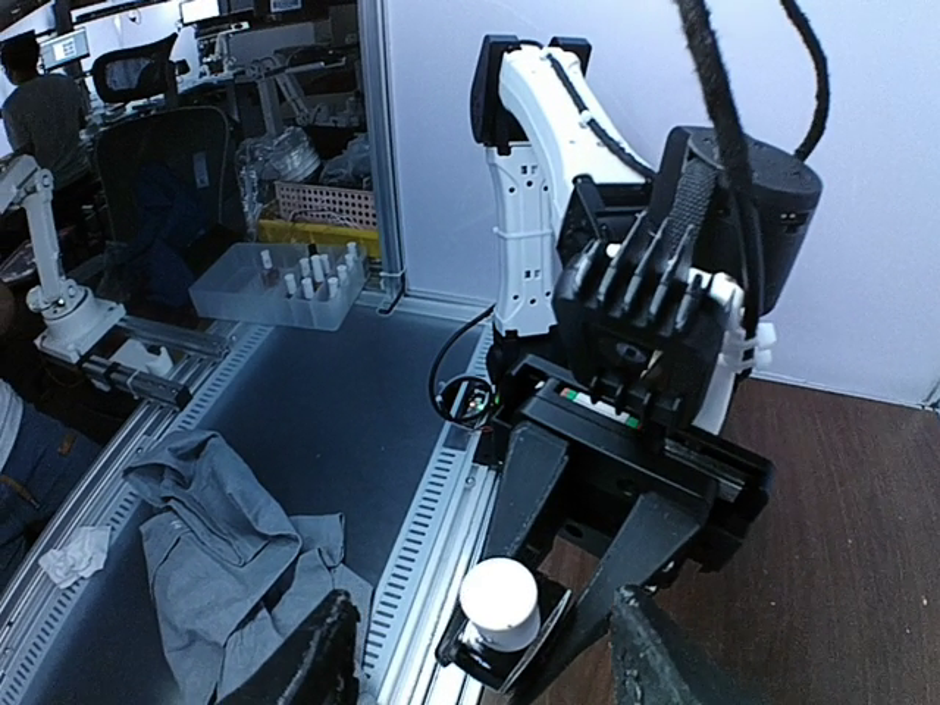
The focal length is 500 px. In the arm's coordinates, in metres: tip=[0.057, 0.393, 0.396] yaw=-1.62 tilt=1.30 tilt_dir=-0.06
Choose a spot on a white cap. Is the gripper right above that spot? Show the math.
White cap: at (497, 591)
Spot straight below the gripper: (484, 616)
Error right in the image ~ 0.002 m
Error up in the image ~ 0.003 m
Image right, in the arm's axes = (cos(yaw), sin(yaw)) = (cos(-1.62), sin(-1.62)) = (-0.049, -0.999)
Image up, in the arm's axes = (-sin(yaw), cos(yaw)) = (0.999, -0.049)
Move = error right * image right + error up * image up = 0.002 * (-0.049, -0.999) + 0.003 * (0.999, -0.049) = (0.003, -0.002) m
Goal = tip + move = (0.057, 0.393) + (0.003, -0.002) = (0.060, 0.391) m
Distance to move = sqrt(0.003**2 + (-0.002)**2) = 0.004 m
Lined up (within 0.02 m)? 0.004 < 0.02, so yes
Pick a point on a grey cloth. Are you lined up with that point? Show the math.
Grey cloth: at (240, 572)
Spot straight below the gripper: (484, 616)
Error right in the image ~ -0.232 m
Error up in the image ~ 0.152 m
Image right, in the arm's axes = (cos(yaw), sin(yaw)) = (cos(-1.62), sin(-1.62)) = (-0.049, -0.999)
Image up, in the arm's axes = (-sin(yaw), cos(yaw)) = (0.999, -0.049)
Move = error right * image right + error up * image up = -0.232 * (-0.049, -0.999) + 0.152 * (0.999, -0.049) = (0.163, 0.224) m
Goal = tip + move = (0.057, 0.393) + (0.163, 0.224) = (0.220, 0.617) m
Distance to move = sqrt(0.163**2 + 0.224**2) = 0.277 m
Lined up (within 0.02 m)? 0.277 >= 0.02, so no
